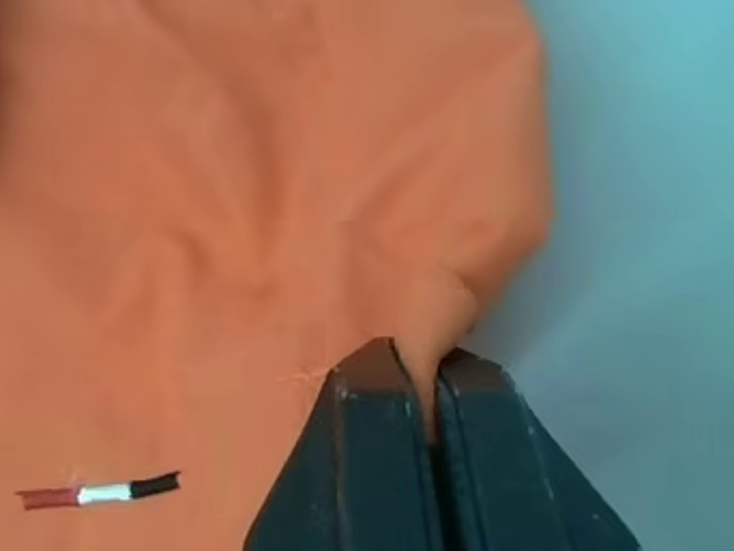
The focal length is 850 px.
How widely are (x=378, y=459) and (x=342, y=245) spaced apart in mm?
46

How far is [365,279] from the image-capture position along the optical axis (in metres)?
0.106

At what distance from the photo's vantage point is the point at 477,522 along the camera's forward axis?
0.066 m

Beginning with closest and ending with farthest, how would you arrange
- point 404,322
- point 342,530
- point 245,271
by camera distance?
point 342,530, point 404,322, point 245,271

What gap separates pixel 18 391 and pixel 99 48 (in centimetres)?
6.4

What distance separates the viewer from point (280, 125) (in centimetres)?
14.0

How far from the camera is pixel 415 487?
0.068m

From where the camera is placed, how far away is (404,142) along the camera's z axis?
0.359 ft

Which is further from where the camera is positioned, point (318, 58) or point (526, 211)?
point (318, 58)

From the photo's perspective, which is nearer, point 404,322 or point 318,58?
point 404,322

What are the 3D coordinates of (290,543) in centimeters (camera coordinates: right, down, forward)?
(-0.6, 2.1, 6.4)

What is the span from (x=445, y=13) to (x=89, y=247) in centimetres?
7.4

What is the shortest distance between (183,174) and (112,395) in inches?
1.57

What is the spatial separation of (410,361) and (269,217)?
58mm

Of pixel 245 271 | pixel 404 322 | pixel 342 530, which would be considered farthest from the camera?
pixel 245 271

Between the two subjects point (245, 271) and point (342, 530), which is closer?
point (342, 530)

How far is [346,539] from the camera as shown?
6.3 cm

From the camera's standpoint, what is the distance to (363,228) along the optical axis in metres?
0.109

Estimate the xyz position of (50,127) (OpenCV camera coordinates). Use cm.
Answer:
(-5.9, -2.7, 15.5)

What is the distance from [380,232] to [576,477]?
0.045 meters

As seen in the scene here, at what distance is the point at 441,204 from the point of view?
0.102m

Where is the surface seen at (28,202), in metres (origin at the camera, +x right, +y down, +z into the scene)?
(-0.062, -0.013, 0.153)

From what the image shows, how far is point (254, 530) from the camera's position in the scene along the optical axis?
65 millimetres
